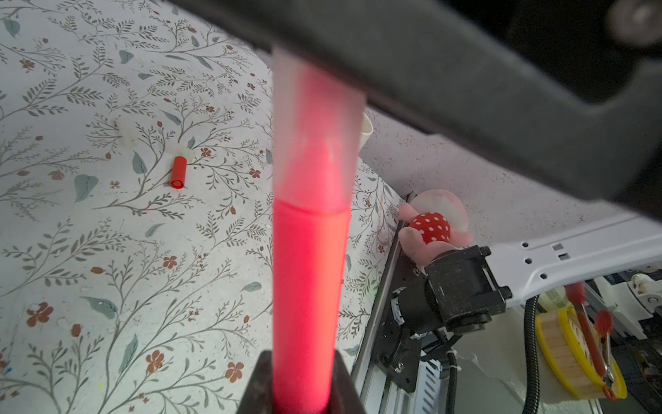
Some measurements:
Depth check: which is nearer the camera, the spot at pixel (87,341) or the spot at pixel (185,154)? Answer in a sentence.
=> Measured from the camera, the closer of the spot at pixel (87,341) and the spot at pixel (185,154) is the spot at pixel (87,341).
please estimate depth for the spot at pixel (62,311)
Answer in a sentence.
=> The spot at pixel (62,311) appears at a camera distance of 209 millimetres.
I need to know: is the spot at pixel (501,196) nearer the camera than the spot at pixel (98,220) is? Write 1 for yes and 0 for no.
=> 0
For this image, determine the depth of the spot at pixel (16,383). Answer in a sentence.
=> The spot at pixel (16,383) sits 176 millimetres from the camera.
